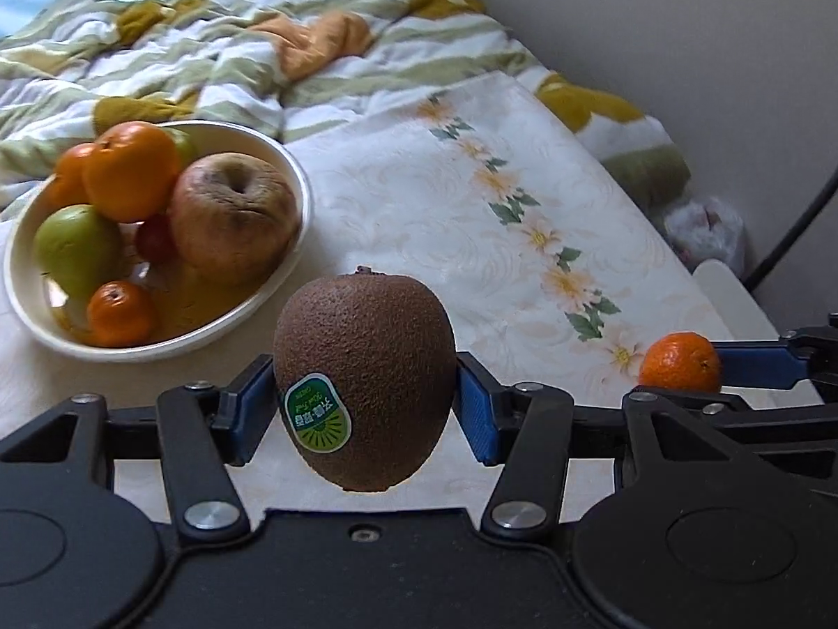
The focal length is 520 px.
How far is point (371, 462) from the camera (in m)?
0.12
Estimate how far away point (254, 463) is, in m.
0.22
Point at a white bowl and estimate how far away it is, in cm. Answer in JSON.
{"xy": [26, 290], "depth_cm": 25.7}
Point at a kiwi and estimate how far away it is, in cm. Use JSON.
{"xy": [363, 346], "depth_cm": 12.3}
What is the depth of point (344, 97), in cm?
79.0
